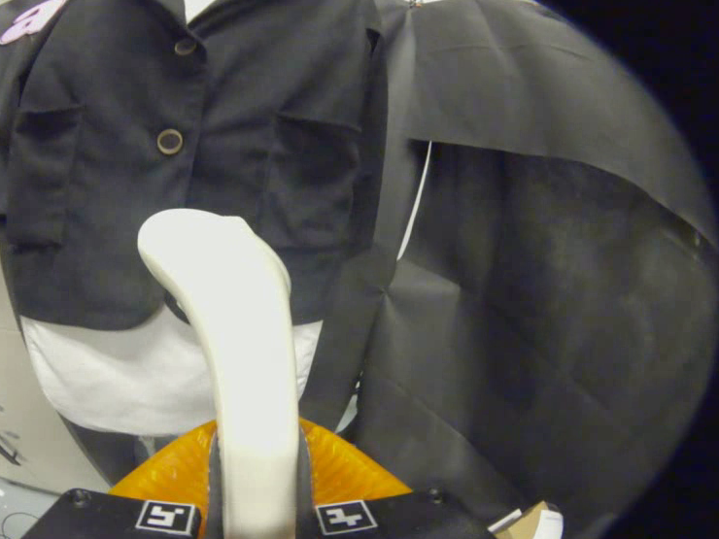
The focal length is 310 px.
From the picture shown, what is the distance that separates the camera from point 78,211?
18.4cm

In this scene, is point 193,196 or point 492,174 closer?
point 193,196

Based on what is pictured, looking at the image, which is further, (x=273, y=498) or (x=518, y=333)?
(x=518, y=333)

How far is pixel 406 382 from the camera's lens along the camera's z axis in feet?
2.933

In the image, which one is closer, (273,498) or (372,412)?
(273,498)

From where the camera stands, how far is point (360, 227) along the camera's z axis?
426mm

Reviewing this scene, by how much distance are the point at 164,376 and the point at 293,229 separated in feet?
0.738

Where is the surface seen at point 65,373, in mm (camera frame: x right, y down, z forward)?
(-307, 127, 205)

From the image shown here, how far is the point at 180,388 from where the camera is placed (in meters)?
0.276

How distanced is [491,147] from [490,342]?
0.510m

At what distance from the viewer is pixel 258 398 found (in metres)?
0.099

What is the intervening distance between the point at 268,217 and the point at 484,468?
937mm

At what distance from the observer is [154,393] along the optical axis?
263 mm

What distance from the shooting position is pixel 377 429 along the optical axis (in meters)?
0.949

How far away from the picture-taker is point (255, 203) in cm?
26.3

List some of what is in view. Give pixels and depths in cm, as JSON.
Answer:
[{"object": "garment steamer", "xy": [241, 352], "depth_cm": 10.6}]

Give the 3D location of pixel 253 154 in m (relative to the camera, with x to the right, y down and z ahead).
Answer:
(-0.086, -0.118, 0.248)

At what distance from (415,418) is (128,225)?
3.118 feet
